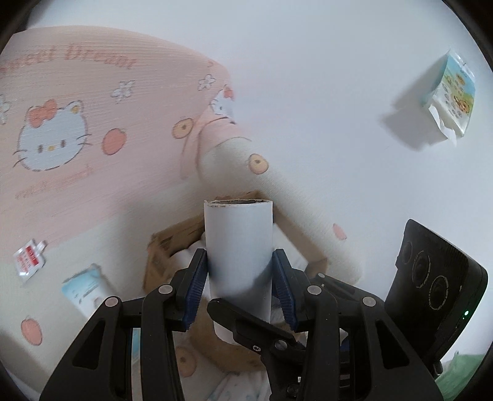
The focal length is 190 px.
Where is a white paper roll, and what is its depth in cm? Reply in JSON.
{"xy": [238, 227], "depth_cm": 10.0}
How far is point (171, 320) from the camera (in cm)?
6.3
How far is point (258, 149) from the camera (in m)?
0.504
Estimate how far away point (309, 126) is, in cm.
49.2
